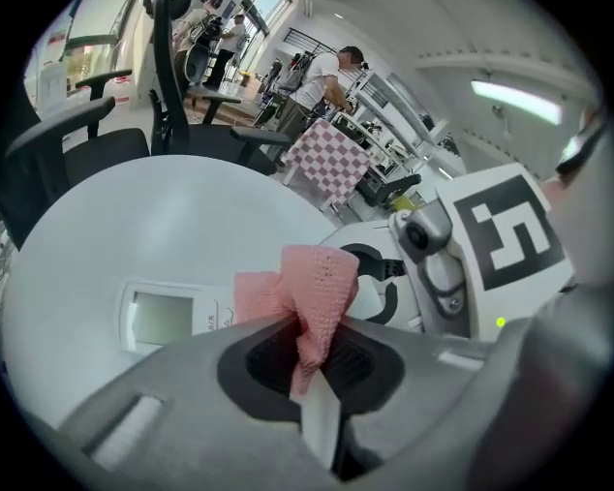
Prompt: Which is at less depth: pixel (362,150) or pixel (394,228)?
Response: Pixel (394,228).

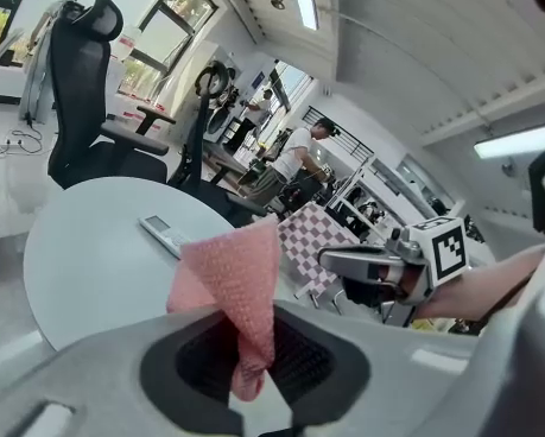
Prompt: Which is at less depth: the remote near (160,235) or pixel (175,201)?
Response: The remote near (160,235).

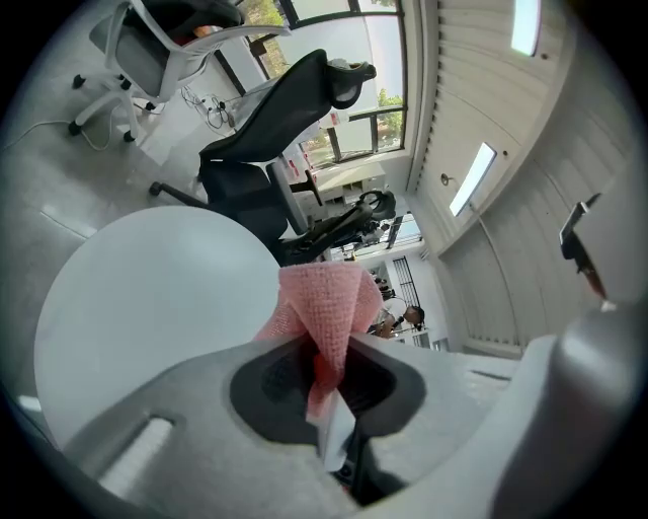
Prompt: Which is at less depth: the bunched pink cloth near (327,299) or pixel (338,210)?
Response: The bunched pink cloth near (327,299).

